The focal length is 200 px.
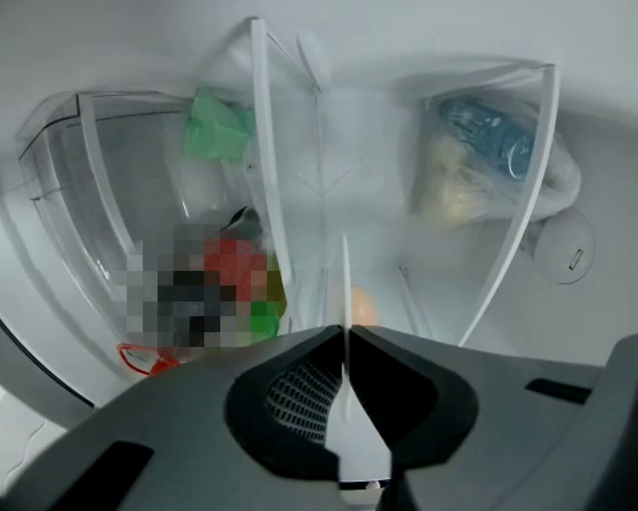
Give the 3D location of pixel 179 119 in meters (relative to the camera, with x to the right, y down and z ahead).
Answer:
(-0.276, -0.247, 0.299)

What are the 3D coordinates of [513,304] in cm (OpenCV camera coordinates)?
(38.7, 11.6, 30.1)

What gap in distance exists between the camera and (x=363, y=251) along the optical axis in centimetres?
47.7

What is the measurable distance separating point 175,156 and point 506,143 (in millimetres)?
538

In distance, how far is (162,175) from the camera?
0.344 m

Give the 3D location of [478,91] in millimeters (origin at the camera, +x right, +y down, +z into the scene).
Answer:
(175, -181, 138)

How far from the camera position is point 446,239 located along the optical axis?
0.419 meters

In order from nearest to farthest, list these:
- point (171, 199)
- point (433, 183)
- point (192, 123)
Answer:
point (192, 123) → point (433, 183) → point (171, 199)

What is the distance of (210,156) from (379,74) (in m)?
0.265

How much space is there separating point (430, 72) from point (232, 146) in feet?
0.998

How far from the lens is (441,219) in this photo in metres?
0.301

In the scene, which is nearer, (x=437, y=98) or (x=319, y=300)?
(x=437, y=98)

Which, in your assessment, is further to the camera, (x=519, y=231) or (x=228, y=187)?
(x=228, y=187)

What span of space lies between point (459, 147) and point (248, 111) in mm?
348

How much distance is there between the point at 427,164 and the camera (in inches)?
11.97

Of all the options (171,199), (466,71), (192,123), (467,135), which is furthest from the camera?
(171,199)

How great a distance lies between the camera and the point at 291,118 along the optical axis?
31.2cm

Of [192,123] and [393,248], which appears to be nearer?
[192,123]

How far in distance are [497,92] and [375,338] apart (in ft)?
0.836

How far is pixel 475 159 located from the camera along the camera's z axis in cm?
21.5

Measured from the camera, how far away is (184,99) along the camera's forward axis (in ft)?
0.649

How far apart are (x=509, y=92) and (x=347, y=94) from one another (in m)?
0.254

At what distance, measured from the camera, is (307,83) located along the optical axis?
0.758ft
